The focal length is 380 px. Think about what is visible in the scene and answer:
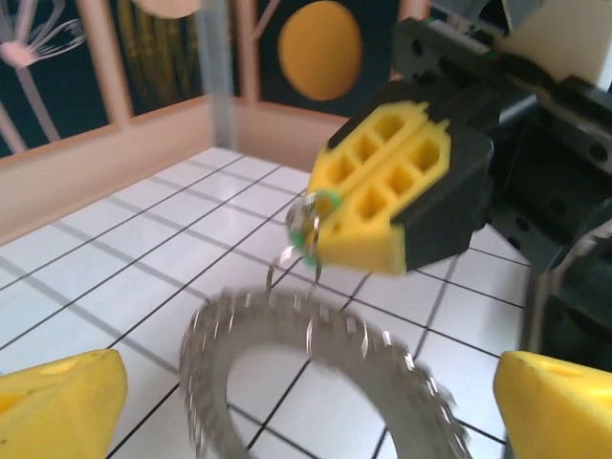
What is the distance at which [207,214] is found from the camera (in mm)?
657

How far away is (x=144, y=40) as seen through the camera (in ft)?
2.33

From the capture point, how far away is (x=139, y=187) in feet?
2.39

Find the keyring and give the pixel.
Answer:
(316, 323)

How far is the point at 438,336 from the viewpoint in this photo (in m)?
0.45

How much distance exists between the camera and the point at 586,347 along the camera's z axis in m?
0.37

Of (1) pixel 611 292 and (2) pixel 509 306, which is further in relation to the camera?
(2) pixel 509 306

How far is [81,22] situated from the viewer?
0.61 m

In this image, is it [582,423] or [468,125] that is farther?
[468,125]

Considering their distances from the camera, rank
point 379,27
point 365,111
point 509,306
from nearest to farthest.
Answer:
point 365,111 < point 509,306 < point 379,27

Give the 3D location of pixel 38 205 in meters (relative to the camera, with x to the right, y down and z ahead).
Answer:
(-0.443, -0.044, 0.625)

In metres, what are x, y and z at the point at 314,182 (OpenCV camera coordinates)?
(0.004, -0.019, 0.146)

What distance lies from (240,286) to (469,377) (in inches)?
11.59

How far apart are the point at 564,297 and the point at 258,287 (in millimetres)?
346

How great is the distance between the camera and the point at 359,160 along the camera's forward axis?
142 mm

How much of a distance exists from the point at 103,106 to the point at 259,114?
33.2 cm

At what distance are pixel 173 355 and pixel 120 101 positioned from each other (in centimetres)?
51.5

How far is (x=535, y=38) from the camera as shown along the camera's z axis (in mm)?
125
